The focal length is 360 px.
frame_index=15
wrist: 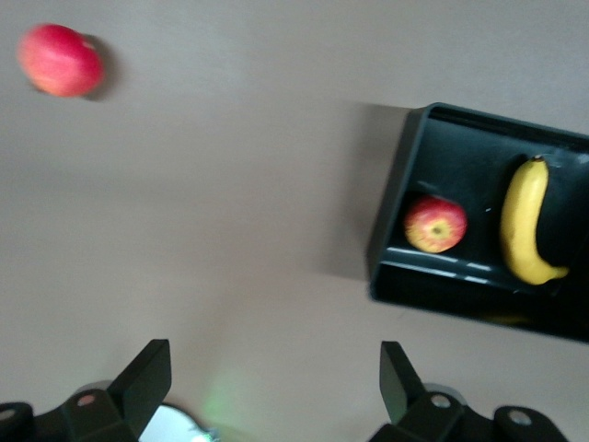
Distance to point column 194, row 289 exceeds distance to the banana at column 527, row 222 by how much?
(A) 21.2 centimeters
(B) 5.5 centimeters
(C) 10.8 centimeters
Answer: (C)
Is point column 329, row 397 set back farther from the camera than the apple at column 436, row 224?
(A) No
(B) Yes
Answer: (B)
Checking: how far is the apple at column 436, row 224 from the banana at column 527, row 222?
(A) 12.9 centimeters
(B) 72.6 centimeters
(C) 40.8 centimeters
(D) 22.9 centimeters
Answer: (A)
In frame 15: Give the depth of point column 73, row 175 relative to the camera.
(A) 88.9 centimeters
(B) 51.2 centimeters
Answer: (B)
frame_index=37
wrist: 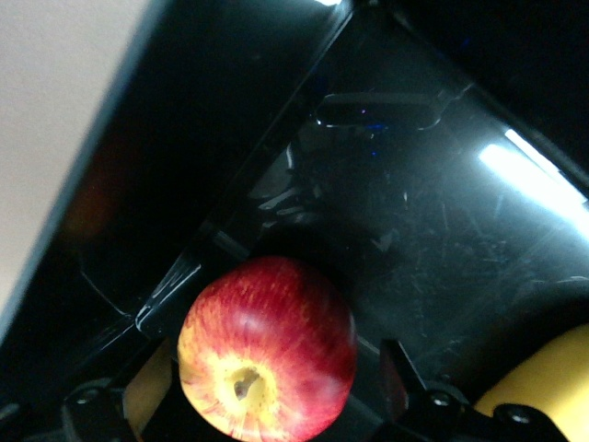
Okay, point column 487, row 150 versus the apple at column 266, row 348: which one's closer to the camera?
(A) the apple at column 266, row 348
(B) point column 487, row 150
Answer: (A)
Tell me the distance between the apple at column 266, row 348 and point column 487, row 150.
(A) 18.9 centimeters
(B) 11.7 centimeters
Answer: (B)
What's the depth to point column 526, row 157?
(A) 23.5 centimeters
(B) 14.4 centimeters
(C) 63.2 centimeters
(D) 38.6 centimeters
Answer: (B)
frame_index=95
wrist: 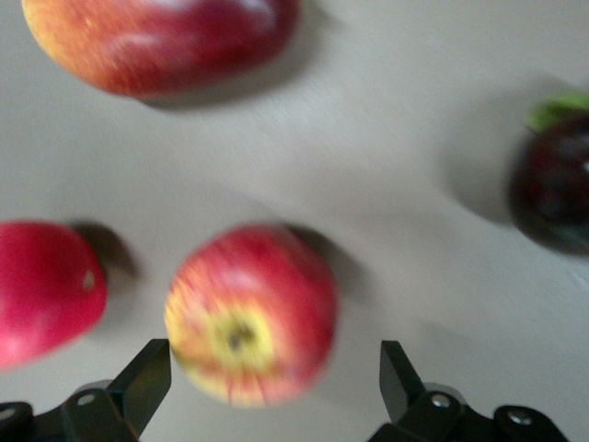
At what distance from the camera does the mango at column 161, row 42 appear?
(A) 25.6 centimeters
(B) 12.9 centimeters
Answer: (B)
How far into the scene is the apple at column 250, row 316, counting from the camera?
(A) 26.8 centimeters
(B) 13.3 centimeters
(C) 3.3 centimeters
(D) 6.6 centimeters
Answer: (B)
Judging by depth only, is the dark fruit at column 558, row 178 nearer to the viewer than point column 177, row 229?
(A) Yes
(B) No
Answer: (A)
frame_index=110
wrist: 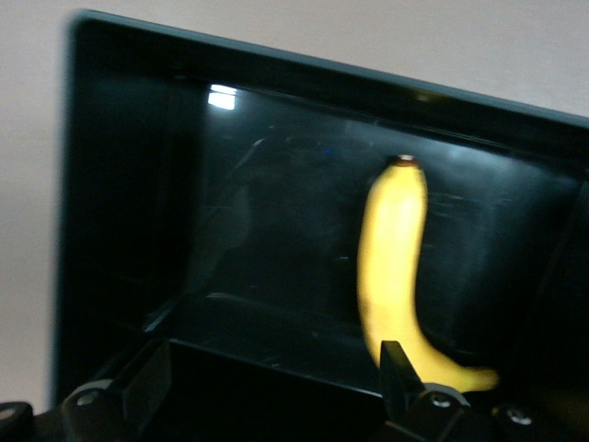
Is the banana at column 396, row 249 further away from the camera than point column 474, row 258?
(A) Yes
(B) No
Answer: (B)
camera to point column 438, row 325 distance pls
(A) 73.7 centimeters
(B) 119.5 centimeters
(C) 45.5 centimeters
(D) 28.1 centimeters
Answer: (D)
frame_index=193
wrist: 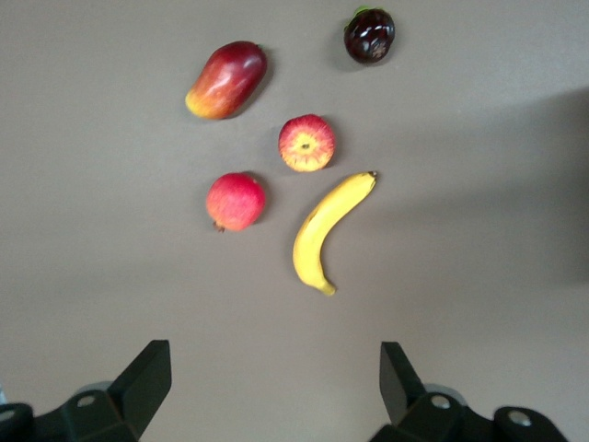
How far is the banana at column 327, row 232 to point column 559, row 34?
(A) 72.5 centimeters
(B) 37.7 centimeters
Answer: (B)
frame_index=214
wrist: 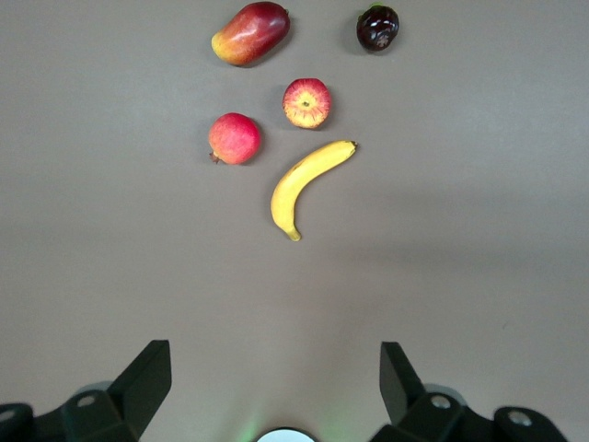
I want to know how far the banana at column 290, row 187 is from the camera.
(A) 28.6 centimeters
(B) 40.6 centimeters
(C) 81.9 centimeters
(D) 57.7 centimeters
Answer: (D)
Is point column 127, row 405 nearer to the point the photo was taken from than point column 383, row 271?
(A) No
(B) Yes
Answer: (B)
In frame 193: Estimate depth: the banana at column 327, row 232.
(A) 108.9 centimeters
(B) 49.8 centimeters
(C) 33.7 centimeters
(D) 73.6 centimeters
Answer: (B)
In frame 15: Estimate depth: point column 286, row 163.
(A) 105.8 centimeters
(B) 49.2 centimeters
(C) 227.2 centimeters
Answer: (B)
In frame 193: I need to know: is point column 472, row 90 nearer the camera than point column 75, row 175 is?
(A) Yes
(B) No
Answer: (A)
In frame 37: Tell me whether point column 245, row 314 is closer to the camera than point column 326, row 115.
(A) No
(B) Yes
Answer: (B)
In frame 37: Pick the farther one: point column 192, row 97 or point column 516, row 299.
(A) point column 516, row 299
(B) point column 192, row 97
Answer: (A)
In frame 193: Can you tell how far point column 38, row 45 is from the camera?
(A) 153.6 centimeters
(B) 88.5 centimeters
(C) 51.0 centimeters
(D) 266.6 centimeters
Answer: (C)
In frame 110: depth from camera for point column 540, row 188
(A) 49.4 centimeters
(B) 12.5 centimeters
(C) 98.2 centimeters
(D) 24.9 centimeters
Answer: (D)
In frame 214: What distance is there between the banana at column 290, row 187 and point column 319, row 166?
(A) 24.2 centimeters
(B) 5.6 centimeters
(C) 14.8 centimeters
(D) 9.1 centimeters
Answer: (B)
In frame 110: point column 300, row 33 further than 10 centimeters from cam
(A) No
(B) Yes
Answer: (B)
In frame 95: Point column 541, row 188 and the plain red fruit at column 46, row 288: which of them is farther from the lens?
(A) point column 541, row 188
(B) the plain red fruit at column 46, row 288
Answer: (B)
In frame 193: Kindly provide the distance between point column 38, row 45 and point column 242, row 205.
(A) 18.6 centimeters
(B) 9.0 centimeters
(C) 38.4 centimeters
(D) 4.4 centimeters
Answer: (C)
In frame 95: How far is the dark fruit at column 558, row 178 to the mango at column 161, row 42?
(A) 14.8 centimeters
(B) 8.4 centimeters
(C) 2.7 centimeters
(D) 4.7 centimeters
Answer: (A)
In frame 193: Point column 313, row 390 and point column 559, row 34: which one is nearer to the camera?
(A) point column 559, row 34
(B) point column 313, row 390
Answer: (A)
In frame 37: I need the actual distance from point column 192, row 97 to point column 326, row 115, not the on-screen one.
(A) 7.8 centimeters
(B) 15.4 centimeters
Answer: (A)
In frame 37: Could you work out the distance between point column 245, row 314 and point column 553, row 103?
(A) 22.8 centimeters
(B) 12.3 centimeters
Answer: (B)
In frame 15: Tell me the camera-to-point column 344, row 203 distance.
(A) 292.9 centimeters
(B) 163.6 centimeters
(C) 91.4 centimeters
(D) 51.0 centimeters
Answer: (D)
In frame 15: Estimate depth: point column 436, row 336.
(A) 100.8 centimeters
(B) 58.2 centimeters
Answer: (B)
